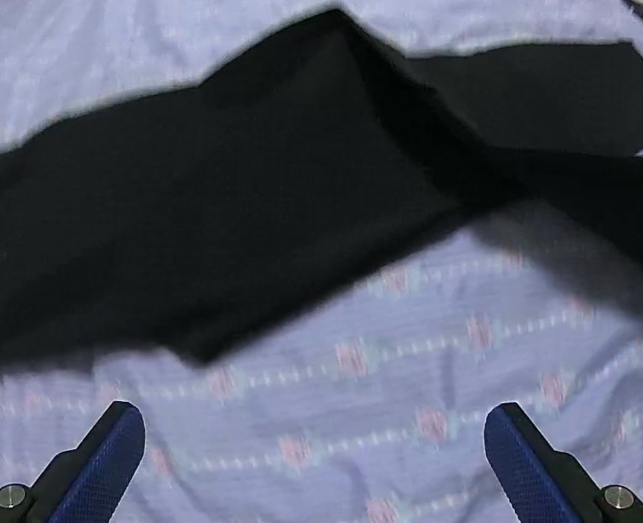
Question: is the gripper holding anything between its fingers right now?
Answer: no, they're empty

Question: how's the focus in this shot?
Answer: it's a bit soft and blurry, so fine fabric detail is hard to make out.

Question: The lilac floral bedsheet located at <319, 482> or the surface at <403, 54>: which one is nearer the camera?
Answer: That would be the lilac floral bedsheet located at <319, 482>.

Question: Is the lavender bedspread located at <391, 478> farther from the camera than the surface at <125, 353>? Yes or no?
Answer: No.

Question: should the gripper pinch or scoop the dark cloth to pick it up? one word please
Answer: pinch

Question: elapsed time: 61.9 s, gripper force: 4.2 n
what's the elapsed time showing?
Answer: 61.9 s

